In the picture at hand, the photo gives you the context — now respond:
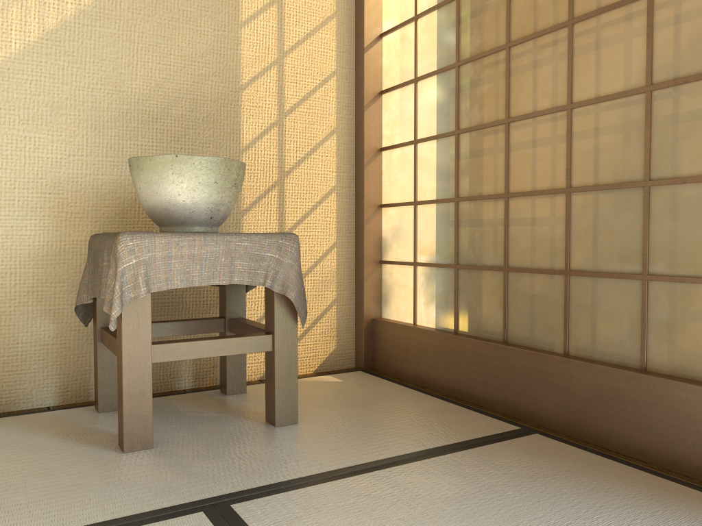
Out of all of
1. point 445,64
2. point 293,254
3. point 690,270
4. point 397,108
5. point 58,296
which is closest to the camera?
point 690,270

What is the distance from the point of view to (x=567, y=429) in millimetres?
1797

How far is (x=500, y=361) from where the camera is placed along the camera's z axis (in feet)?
6.66

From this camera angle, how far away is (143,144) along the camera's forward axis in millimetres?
2251

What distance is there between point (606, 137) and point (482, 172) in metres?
0.50

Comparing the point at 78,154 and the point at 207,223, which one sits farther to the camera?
the point at 78,154

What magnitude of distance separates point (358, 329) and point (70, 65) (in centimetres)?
154

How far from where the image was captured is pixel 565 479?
1.45 m

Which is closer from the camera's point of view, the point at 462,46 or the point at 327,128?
the point at 462,46

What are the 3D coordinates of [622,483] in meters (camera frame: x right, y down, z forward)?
(0.64, 0.52, 1.43)

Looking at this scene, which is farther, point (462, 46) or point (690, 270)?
point (462, 46)

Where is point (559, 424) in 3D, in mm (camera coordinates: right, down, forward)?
(625, 485, 1825)

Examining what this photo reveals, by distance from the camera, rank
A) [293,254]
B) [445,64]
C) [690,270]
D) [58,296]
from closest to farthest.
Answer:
[690,270] → [293,254] → [58,296] → [445,64]

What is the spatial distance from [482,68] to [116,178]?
4.49 feet

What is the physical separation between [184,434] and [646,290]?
1.35 m

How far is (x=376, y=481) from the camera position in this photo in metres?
1.43

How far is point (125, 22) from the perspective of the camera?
7.23 ft

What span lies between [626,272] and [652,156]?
32 centimetres

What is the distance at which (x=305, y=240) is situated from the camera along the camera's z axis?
2.61 metres

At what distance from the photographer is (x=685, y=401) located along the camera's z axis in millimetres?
1490

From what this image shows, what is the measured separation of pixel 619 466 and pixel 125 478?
1.22 m

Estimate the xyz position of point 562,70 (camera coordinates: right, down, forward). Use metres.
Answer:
(0.64, -0.59, 1.85)

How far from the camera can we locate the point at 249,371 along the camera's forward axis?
2.49 metres
